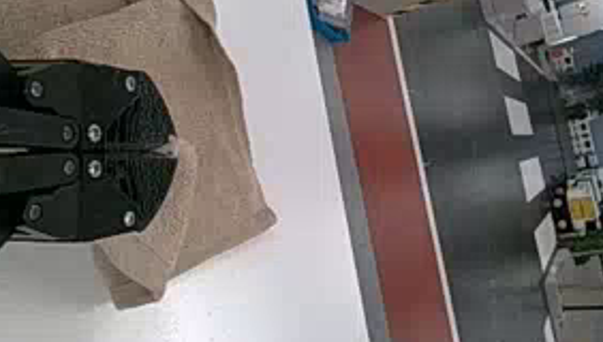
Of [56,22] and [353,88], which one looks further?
[353,88]

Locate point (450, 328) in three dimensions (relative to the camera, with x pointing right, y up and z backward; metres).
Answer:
(0.953, -1.004, -2.956)

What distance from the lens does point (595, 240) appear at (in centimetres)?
738.4

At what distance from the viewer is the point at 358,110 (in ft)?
8.004

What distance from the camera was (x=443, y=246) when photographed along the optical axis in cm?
313.2

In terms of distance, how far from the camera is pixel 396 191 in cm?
267.2

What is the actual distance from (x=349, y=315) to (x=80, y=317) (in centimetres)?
30.9

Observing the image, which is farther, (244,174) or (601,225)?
(601,225)

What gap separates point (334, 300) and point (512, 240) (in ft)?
16.457

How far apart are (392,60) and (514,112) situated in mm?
4460

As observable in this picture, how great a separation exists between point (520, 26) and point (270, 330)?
838.1 centimetres

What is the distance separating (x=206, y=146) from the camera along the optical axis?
0.383 m

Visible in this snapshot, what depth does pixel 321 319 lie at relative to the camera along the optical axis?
483mm

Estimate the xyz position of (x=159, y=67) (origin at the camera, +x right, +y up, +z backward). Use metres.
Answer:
(-0.108, 0.079, -0.358)

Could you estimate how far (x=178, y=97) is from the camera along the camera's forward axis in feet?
1.210

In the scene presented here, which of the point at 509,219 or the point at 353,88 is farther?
the point at 509,219

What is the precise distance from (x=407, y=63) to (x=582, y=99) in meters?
11.922

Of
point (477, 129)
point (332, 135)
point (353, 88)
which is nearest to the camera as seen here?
point (332, 135)

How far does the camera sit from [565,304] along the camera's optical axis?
20.395 feet

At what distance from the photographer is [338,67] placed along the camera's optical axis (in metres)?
2.359

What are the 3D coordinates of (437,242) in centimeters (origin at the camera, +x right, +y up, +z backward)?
(90.1, -47.3, -304.5)

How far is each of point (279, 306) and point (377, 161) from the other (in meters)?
2.144

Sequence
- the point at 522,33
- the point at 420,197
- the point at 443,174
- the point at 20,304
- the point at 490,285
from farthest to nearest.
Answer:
1. the point at 522,33
2. the point at 490,285
3. the point at 443,174
4. the point at 420,197
5. the point at 20,304
